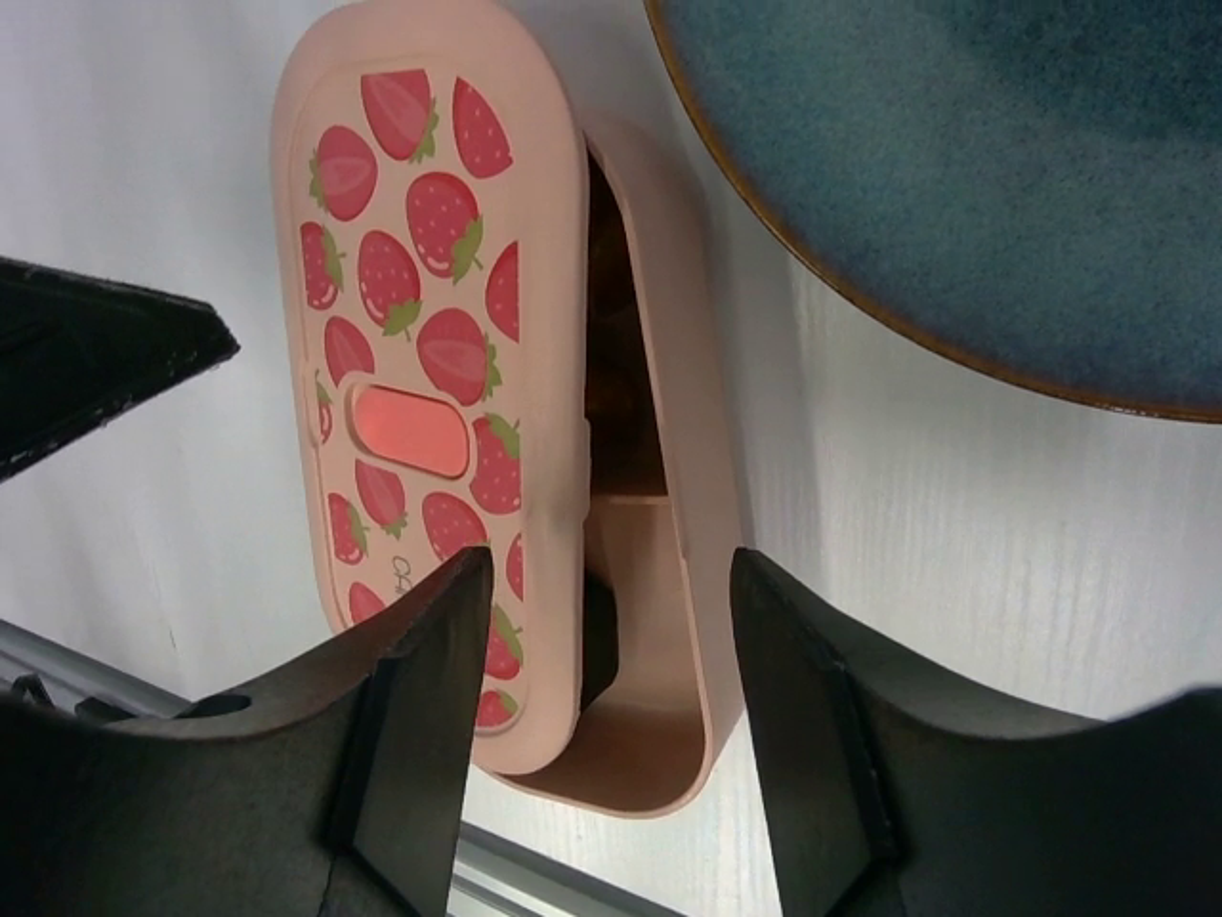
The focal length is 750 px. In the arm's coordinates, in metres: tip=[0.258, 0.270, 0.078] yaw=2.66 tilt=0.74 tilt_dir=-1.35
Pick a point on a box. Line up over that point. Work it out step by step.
Box: at (692, 575)
Spot straight below the gripper: (692, 501)
Error right in the picture ~ 0.007 m
Error up in the picture ~ -0.012 m
Picture right, in the arm's axes = (cos(yaw), sin(yaw)) = (cos(2.66), sin(2.66)) = (-0.886, 0.463)
Picture up, in the arm's axes = (-sin(yaw), cos(yaw)) = (-0.463, -0.886)
Move = error right * picture right + error up * picture up = 0.007 * (-0.886, 0.463) + (-0.012) * (-0.463, -0.886) = (-0.001, 0.014) m
Goal = tip + move = (0.258, 0.270) + (-0.001, 0.014) = (0.257, 0.284) m
Distance to move = sqrt((-0.001)**2 + 0.014**2) = 0.014 m
Lined up before moving (within 0.02 m)? 0.014 < 0.02, so yes
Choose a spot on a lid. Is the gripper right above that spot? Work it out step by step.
Lid: at (430, 344)
Spot straight below the gripper: (692, 501)
Error right in the picture ~ -0.056 m
Error up in the picture ~ 0.037 m
Picture right, in the arm's axes = (cos(yaw), sin(yaw)) = (cos(2.66), sin(2.66)) = (-0.886, 0.463)
Picture up, in the arm's axes = (-sin(yaw), cos(yaw)) = (-0.463, -0.886)
Move = error right * picture right + error up * picture up = -0.056 * (-0.886, 0.463) + 0.037 * (-0.463, -0.886) = (0.032, -0.059) m
Goal = tip + move = (0.258, 0.270) + (0.032, -0.059) = (0.290, 0.211) m
Distance to move = sqrt(0.032**2 + (-0.059)**2) = 0.067 m
Lined up (within 0.02 m)? 0.067 >= 0.02, so no
